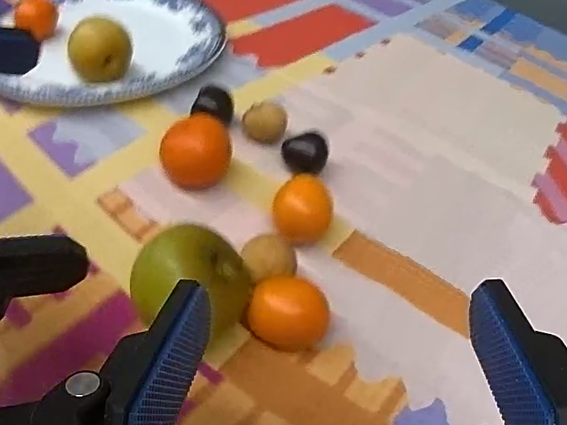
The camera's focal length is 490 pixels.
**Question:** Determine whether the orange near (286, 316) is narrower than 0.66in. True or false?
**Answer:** False

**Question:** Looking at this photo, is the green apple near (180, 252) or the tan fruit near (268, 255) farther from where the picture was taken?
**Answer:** The tan fruit

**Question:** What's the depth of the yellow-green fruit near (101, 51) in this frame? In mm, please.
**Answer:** 294mm

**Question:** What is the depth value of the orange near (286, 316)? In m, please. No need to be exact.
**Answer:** 0.19m

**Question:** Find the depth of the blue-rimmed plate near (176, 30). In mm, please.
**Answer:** 400mm

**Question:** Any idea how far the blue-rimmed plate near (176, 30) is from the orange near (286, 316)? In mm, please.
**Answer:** 299mm

